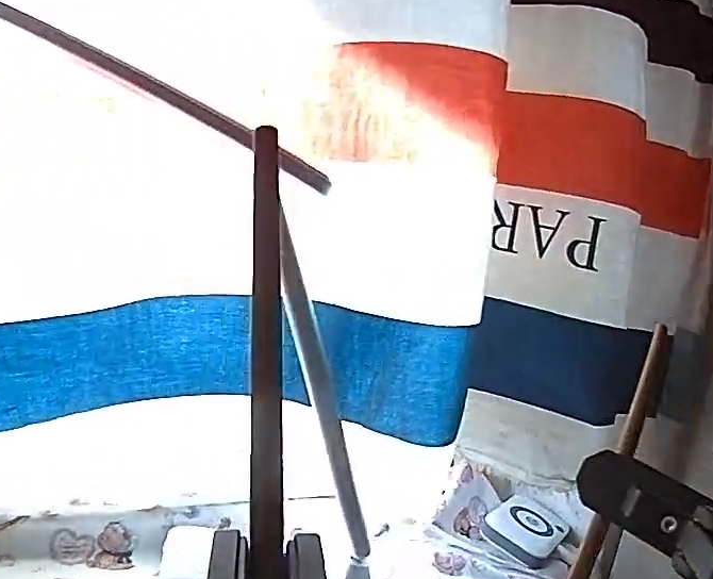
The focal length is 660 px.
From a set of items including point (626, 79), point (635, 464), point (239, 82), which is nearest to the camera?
point (635, 464)

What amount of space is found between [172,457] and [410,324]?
0.174 m

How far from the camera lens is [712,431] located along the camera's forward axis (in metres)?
0.437

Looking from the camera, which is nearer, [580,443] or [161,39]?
[161,39]

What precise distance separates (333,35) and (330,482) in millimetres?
246

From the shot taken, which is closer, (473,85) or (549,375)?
(473,85)

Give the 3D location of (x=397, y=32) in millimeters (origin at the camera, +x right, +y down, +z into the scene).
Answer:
(24, -132, 318)

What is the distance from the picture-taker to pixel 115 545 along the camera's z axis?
357 millimetres

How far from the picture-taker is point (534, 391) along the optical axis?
0.426 metres

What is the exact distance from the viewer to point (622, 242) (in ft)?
1.314

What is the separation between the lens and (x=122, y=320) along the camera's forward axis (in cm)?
35.5

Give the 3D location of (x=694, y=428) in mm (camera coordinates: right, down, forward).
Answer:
(263, 96, 447)

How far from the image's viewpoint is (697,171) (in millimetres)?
457

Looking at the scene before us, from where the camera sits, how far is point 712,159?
44.9cm

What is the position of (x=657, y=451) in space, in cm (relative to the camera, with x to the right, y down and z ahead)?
(23.7, 11.6, 46.0)

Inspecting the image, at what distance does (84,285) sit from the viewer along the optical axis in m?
0.340

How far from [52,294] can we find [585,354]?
0.327 m

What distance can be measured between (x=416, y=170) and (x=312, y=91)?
0.073 metres

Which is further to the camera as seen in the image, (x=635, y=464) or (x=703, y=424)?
(x=703, y=424)

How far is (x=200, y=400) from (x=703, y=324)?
368 millimetres

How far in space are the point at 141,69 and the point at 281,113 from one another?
0.080m

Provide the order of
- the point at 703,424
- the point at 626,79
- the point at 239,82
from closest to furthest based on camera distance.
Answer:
the point at 239,82
the point at 626,79
the point at 703,424

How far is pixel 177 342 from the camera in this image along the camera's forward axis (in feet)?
1.237
